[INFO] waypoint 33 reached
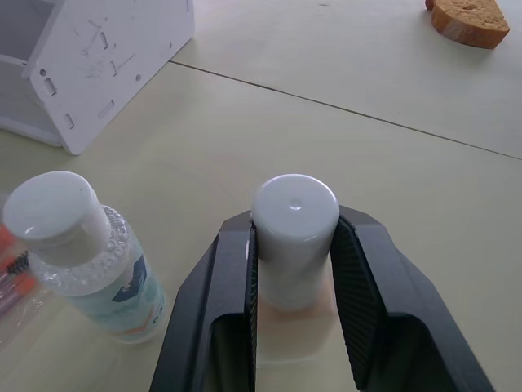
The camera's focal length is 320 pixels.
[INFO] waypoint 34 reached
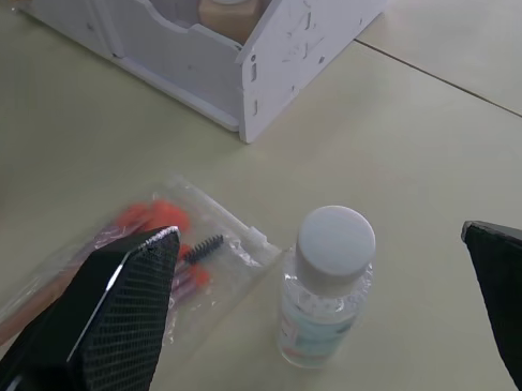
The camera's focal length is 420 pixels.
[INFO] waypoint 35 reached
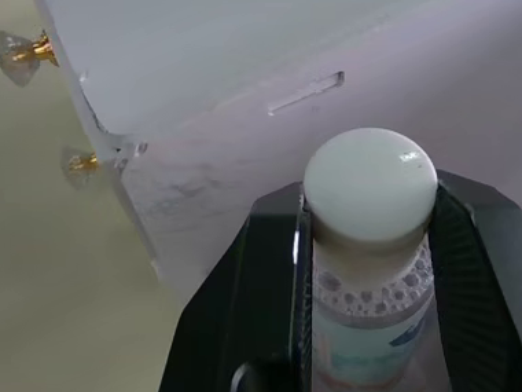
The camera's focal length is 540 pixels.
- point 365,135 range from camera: 93 mm
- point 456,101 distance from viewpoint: 158 mm
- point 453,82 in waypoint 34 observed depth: 301 mm
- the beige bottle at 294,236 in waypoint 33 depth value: 80 mm
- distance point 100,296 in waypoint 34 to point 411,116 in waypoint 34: 262 mm
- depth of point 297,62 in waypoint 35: 120 mm
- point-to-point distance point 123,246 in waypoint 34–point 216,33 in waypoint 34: 176 mm
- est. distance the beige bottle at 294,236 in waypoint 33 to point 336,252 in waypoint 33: 15 mm
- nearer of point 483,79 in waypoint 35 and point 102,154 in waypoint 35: point 102,154 in waypoint 35
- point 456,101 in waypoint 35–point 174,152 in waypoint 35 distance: 91 mm
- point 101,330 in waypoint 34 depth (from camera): 63 mm
